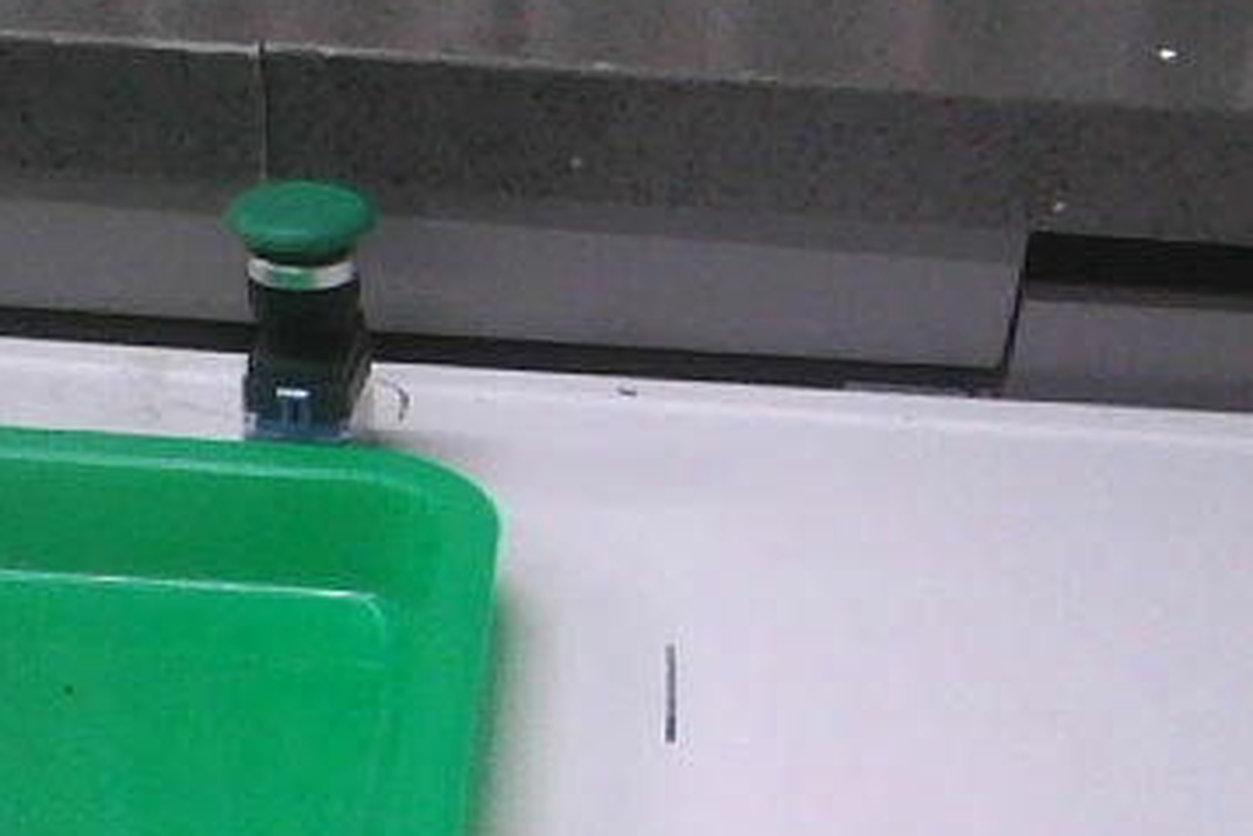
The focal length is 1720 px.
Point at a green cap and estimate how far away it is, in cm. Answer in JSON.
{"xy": [309, 225], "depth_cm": 43.3}
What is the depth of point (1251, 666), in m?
0.42
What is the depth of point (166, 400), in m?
0.52
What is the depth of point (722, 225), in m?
0.51
